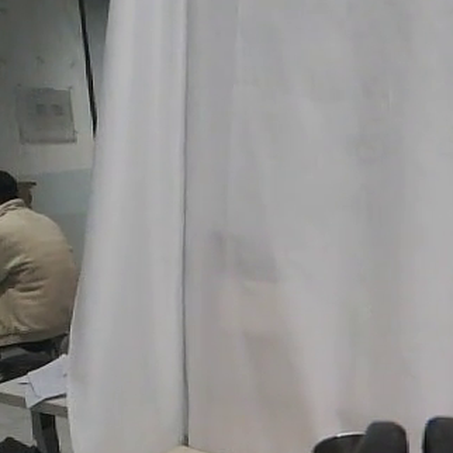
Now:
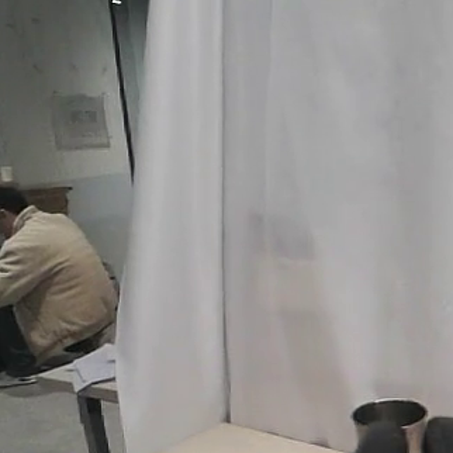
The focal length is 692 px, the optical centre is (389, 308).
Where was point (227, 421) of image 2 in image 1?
[185, 444]
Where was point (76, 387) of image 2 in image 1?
[29, 402]
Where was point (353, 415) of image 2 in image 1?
[314, 450]
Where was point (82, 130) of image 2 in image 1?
[47, 123]
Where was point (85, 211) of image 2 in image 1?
[48, 208]
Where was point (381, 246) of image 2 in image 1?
[348, 272]
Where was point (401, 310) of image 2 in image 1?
[367, 338]
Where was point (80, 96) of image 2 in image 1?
[46, 89]
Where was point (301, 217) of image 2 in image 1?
[266, 238]
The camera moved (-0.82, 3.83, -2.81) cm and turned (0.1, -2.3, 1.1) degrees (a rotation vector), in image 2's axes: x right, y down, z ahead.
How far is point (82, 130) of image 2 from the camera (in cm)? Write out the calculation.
In image 1: (47, 123)
Lens distortion: small
Without the rotation = (47, 123) rotated by (-0.1, 2.3, -1.1) degrees = (78, 134)
Disparity in x = 78 − 82 = -4 px, too small to triangulate
Depth by eye ≈ 362.9 cm
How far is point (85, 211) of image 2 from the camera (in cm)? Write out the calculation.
In image 1: (48, 208)
Lens distortion: small
Without the rotation = (48, 208) rotated by (-0.1, 2.3, -1.1) degrees = (80, 217)
Disparity in y = 217 − 211 = 6 px, too small to triangulate
Depth by eye ≈ 372.1 cm
